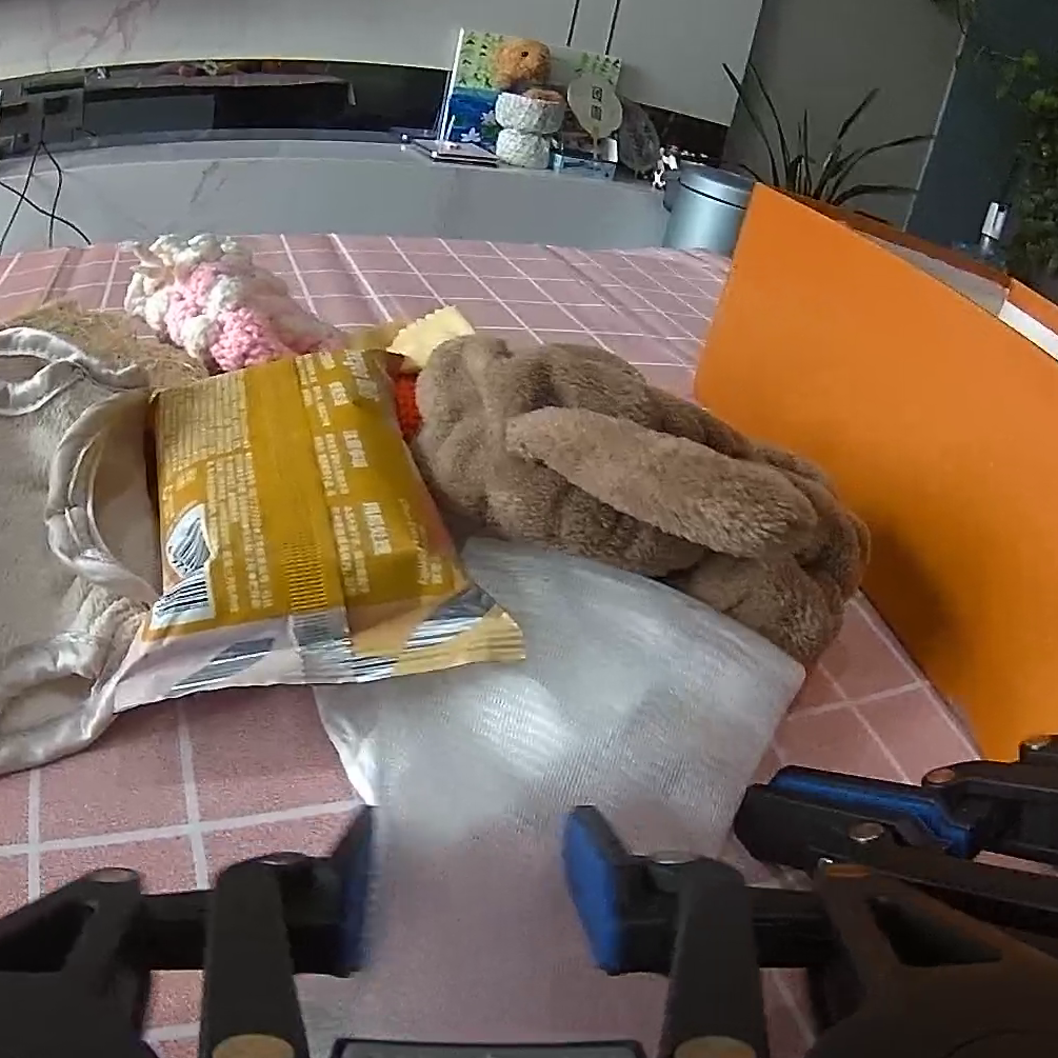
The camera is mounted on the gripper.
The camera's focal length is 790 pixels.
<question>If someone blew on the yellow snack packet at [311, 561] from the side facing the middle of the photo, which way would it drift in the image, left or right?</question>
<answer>Left.</answer>
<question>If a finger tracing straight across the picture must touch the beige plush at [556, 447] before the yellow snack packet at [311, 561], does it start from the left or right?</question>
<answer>Right.</answer>
